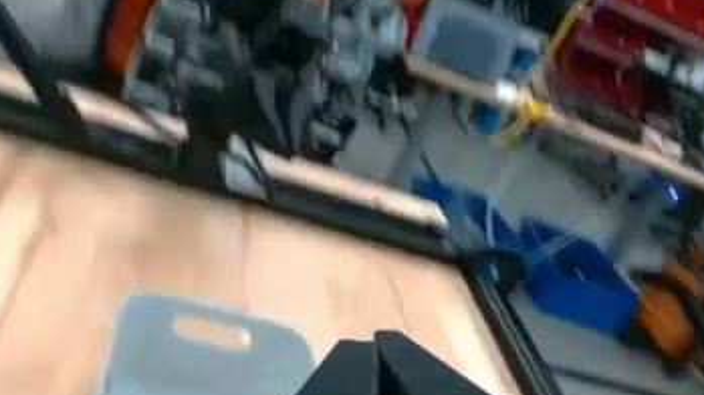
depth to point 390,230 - 2.7 feet
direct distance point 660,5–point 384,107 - 7.9 feet
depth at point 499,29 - 7.5 feet
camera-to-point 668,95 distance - 13.4 feet
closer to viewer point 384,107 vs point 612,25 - Point 384,107
